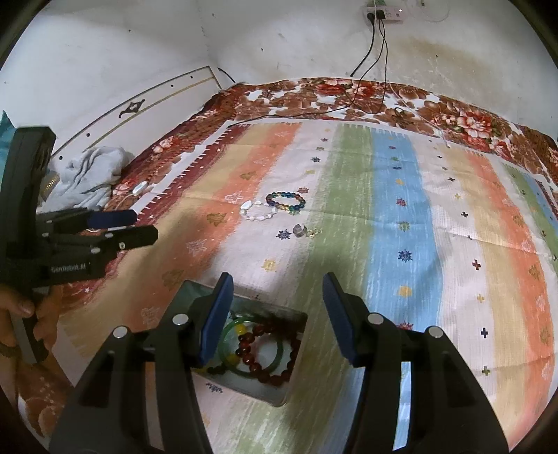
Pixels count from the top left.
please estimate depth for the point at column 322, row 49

It's about 75.3cm away.

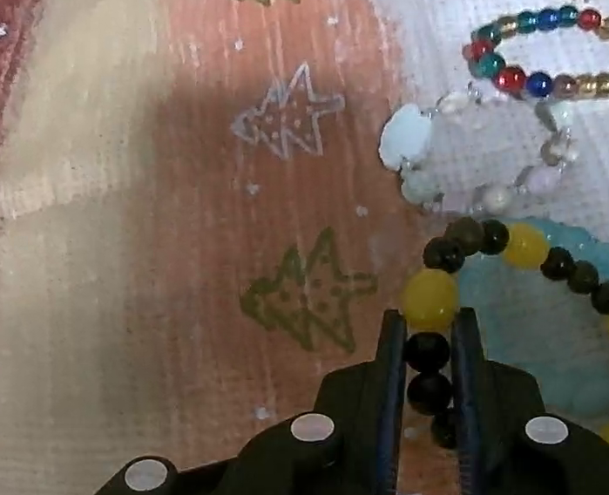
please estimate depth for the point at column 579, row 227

It's about 15.4cm away.

